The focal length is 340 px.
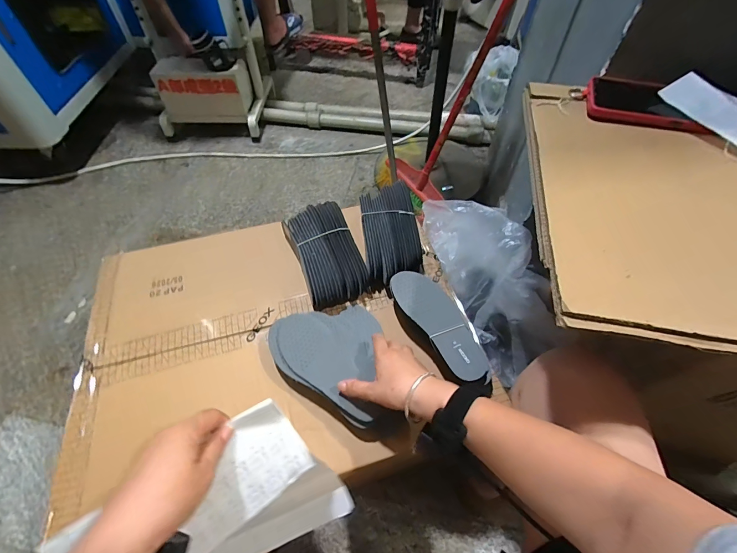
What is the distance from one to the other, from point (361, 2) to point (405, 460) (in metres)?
2.580

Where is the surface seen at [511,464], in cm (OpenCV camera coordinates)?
(12.8, 16.8, 30.0)

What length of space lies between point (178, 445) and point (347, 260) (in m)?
0.361

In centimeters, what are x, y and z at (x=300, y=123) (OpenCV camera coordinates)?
(-31.4, -70.8, 155.1)

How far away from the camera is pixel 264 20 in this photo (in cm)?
174.1

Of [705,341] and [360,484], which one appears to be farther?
[360,484]

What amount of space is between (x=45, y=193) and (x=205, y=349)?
1.339m

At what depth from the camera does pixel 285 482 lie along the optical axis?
1.112 feet

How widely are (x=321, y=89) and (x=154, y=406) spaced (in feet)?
5.641

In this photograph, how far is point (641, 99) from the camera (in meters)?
0.476

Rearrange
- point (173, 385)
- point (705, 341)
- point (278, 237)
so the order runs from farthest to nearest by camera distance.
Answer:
point (278, 237) > point (173, 385) > point (705, 341)

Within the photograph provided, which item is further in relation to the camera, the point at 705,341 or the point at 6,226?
the point at 6,226

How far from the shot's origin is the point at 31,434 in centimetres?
76.3

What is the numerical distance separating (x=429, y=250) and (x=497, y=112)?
3.586 feet

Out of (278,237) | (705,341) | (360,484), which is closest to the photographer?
(705,341)

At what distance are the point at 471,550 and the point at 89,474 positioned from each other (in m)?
0.662

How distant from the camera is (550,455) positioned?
28.3 centimetres

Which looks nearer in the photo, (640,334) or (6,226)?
(640,334)

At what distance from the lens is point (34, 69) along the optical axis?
1.138 meters

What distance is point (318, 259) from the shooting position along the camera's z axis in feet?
1.796

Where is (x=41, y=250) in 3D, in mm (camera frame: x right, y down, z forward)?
(-1066, -84, 1096)

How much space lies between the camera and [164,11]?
55.73 inches

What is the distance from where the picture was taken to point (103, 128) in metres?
1.511
